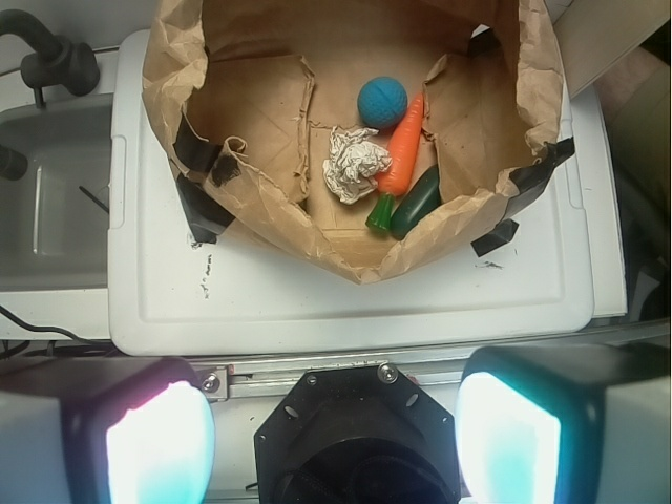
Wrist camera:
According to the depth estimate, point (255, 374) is 28.5 cm from the camera.
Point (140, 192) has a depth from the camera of 29.6 cm.
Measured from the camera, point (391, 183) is 26.7 cm away.
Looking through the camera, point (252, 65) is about 29.0 cm away.
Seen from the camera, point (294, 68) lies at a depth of 29.0 cm.
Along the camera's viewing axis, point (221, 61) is 29.1 cm out.
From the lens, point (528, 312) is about 28.5 cm away.
